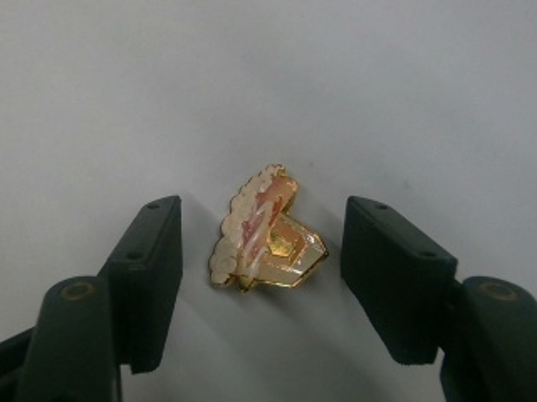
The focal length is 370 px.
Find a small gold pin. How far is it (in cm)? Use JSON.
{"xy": [269, 252], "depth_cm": 10.0}
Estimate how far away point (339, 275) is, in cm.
10.7
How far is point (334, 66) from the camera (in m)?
0.117
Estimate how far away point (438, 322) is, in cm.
6.7
